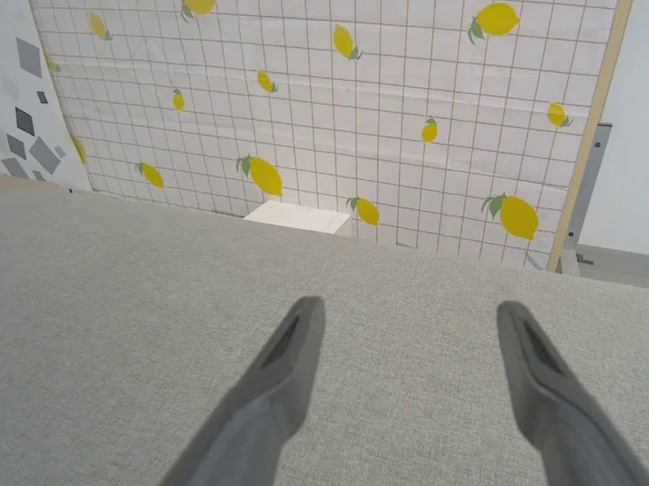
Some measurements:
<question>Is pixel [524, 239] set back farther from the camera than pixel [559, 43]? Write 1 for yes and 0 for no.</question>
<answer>1</answer>
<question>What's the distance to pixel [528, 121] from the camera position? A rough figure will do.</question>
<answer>785mm.</answer>
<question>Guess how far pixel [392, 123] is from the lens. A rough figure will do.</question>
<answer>902mm.</answer>
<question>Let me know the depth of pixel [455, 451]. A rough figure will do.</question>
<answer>239mm.</answer>
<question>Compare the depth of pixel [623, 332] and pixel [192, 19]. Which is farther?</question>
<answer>Pixel [192, 19].</answer>
